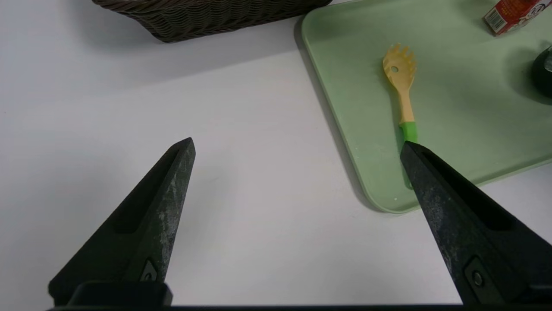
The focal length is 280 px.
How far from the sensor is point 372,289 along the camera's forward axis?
0.907ft

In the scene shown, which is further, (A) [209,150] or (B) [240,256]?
(A) [209,150]

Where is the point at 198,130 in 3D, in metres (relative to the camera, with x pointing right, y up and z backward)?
(-0.086, 0.030, -0.309)

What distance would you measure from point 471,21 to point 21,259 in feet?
1.954

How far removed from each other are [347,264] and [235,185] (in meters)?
0.141

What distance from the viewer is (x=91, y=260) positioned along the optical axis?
2.63 inches

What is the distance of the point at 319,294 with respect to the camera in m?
0.272

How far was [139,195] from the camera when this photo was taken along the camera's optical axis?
0.088m

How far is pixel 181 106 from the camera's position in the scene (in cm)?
31.6

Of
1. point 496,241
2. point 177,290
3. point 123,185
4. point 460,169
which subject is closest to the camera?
point 496,241

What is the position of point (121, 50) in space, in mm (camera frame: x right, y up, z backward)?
(-184, 128, -330)

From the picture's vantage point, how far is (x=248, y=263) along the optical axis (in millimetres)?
275

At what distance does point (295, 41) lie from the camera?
1.151 ft

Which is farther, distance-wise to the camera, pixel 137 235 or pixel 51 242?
pixel 51 242

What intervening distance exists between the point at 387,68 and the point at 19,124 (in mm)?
420

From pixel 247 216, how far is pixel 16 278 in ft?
0.725

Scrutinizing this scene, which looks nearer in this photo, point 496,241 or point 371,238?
point 496,241

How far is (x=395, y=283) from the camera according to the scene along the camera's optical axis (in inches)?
11.01

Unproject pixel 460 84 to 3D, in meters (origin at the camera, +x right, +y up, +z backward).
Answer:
(0.234, 0.092, -0.349)

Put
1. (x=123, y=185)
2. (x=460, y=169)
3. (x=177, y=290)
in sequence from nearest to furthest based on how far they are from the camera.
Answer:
(x=177, y=290) → (x=123, y=185) → (x=460, y=169)

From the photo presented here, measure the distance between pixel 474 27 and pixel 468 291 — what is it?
0.425 metres

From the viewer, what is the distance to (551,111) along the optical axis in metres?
0.348

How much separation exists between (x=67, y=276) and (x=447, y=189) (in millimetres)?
111
